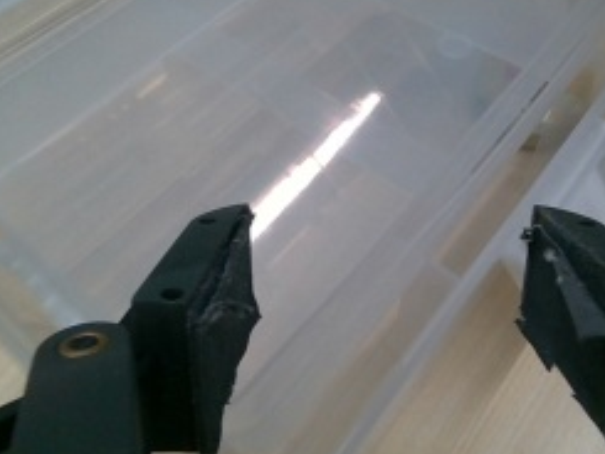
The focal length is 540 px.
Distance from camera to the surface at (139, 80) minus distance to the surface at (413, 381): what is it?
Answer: 13.1 cm
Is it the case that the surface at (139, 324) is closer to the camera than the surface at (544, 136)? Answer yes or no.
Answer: yes
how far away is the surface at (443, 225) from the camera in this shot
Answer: 28.8 cm
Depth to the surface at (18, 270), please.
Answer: 30.0 cm
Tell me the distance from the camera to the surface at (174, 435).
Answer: 8.0 cm
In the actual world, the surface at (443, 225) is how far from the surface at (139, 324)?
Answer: 23.4 cm
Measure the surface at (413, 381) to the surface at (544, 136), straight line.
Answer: 17.5 cm
